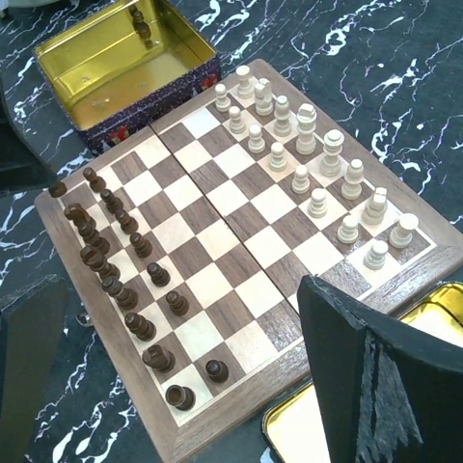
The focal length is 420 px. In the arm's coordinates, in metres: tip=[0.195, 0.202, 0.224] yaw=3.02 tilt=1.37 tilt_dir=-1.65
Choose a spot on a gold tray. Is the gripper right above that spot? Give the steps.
Gold tray: pixel (451, 315)
Going straight down, the gripper lands at: (245, 374)
Error right in the image: about 0.158 m
Error up in the image: about 0.037 m
Image right, in the arm's axes = (cos(yaw), sin(yaw)) = (cos(3.02), sin(3.02)) = (-0.993, 0.121)
Image up, in the arm's axes = (-sin(yaw), cos(yaw)) = (-0.121, -0.993)
Move = error right * image right + error up * image up = 0.158 * (-0.993, 0.121) + 0.037 * (-0.121, -0.993) = (-0.161, -0.018) m
New position = tip + move = (0.195, 0.202) + (-0.161, -0.018) = (0.034, 0.184) m
Distance to move = sqrt((-0.161)^2 + (-0.018)^2) = 0.162 m
Lined up (within 0.02 m)? 0.162 >= 0.02, so no
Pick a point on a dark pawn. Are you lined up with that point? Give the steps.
Dark pawn: pixel (139, 325)
Going straight down, the gripper lands at: (245, 374)
Error right in the image: about -0.074 m
Error up in the image: about 0.033 m
Image right, in the arm's axes = (cos(yaw), sin(yaw)) = (cos(3.02), sin(3.02)) = (-0.993, 0.121)
Image up, in the arm's axes = (-sin(yaw), cos(yaw)) = (-0.121, -0.993)
Move = error right * image right + error up * image up = -0.074 * (-0.993, 0.121) + 0.033 * (-0.121, -0.993) = (0.069, -0.042) m
New position = tip + move = (0.195, 0.202) + (0.069, -0.042) = (0.264, 0.160) m
Distance to move = sqrt(0.069^2 + (-0.042)^2) = 0.081 m
Lined up (within 0.02 m)? 0.081 >= 0.02, so no
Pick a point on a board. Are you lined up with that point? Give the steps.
Board: pixel (216, 207)
Going straight down, the gripper lands at: (245, 374)
Error right in the image: about -0.017 m
Error up in the image: about 0.145 m
Image right, in the arm's axes = (cos(yaw), sin(yaw)) = (cos(3.02), sin(3.02)) = (-0.993, 0.121)
Image up, in the arm's axes = (-sin(yaw), cos(yaw)) = (-0.121, -0.993)
Move = error right * image right + error up * image up = -0.017 * (-0.993, 0.121) + 0.145 * (-0.121, -0.993) = (-0.001, -0.146) m
New position = tip + move = (0.195, 0.202) + (-0.001, -0.146) = (0.194, 0.056) m
Distance to move = sqrt((-0.001)^2 + (-0.146)^2) = 0.146 m
Lined up (within 0.02 m)? 0.146 >= 0.02, so no
